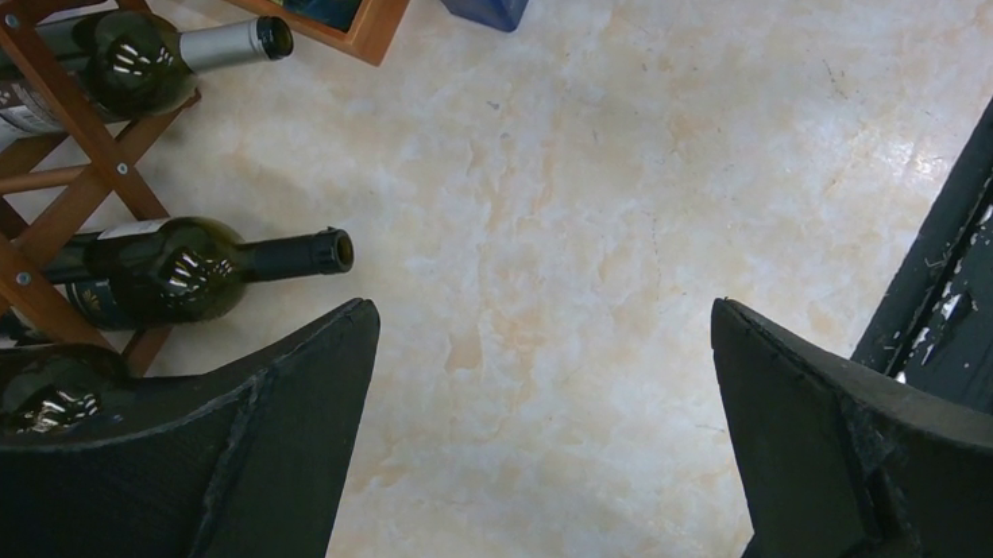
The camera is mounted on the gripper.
the green wine bottle at <33, 388> offset from the jaw tips along pointing direction: 5.6 cm
the green wine bottle at <33, 388> side relative to gripper (left/right): Left
